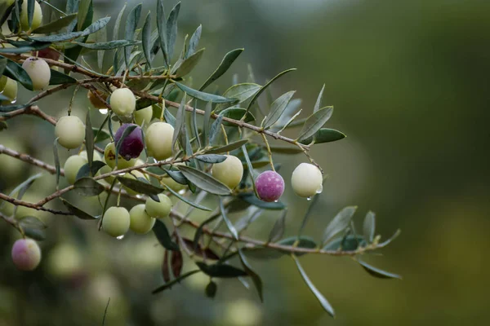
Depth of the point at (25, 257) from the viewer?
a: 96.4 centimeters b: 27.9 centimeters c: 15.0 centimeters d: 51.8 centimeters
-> d
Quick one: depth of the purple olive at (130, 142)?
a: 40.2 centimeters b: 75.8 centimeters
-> a
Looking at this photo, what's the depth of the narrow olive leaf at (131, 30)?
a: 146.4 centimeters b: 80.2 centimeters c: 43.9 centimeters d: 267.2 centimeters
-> c
